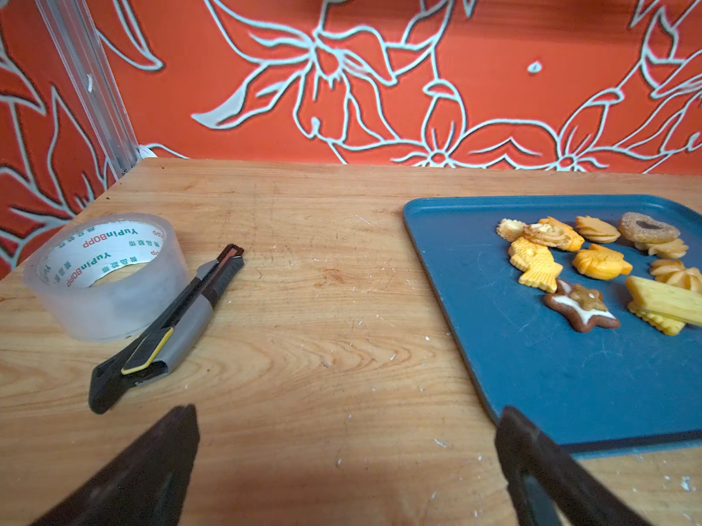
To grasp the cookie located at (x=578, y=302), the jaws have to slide right.
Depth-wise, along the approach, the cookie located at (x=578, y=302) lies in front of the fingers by 0.13 metres.
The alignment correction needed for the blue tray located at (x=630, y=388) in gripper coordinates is 0.19 metres right and 0.08 metres down.
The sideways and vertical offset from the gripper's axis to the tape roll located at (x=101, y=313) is 0.17 metres left and 0.03 metres down.
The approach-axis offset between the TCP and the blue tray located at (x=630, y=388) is 0.08 metres.
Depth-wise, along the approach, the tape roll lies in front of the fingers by 0.10 metres.
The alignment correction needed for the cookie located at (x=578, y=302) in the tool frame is 0.19 metres right and 0.05 metres down.
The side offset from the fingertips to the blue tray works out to 0.19 metres right.
